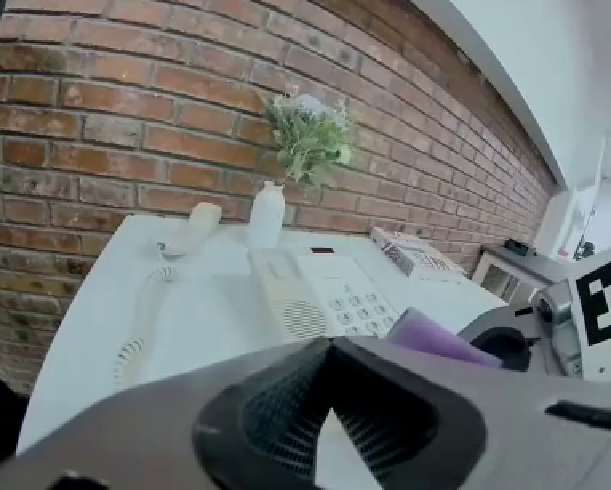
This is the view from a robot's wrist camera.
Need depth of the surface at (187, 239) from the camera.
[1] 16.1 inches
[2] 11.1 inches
1
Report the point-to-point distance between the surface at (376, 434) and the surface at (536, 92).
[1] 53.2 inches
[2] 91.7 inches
1
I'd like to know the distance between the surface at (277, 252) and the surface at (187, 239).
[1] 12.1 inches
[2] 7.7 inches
2
